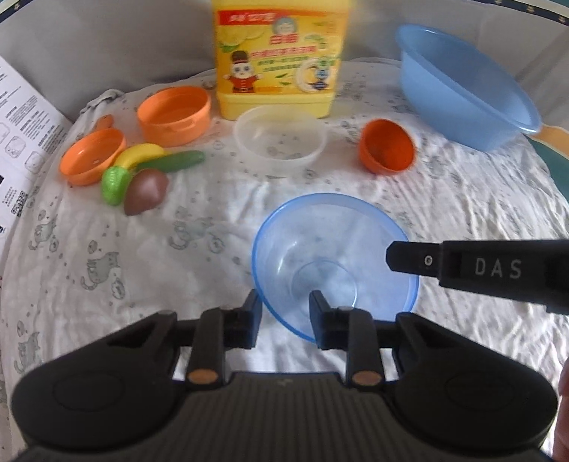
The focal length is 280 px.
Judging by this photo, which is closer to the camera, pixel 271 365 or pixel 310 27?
pixel 271 365

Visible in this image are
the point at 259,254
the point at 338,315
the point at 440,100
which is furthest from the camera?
the point at 440,100

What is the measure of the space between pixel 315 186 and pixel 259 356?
6.61 inches

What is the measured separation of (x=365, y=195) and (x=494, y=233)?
16.8cm

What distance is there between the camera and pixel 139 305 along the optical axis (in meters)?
0.198

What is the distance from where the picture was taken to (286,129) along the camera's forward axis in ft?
1.008

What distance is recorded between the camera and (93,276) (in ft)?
0.683

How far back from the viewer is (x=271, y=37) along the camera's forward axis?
0.244 meters

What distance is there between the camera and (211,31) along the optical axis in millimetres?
345

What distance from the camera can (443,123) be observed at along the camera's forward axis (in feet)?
1.085

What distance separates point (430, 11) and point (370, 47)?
149 mm

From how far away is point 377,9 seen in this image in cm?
35.0

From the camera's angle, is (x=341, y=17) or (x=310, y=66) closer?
(x=341, y=17)

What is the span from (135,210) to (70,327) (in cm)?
12.9

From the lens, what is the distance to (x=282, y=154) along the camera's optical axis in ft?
0.986

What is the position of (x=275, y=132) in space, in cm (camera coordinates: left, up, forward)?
(1.1, 11.3, 30.6)

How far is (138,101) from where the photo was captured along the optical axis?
0.348m

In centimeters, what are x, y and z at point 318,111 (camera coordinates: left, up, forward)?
(-4.4, 15.3, 33.3)

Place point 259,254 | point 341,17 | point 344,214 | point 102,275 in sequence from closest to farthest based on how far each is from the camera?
1. point 259,254
2. point 344,214
3. point 102,275
4. point 341,17

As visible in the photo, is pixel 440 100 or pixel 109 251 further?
pixel 440 100

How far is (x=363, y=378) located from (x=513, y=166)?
46.8 centimetres

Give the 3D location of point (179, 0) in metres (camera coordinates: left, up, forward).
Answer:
(0.159, 0.349, 0.291)

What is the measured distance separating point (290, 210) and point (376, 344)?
117mm
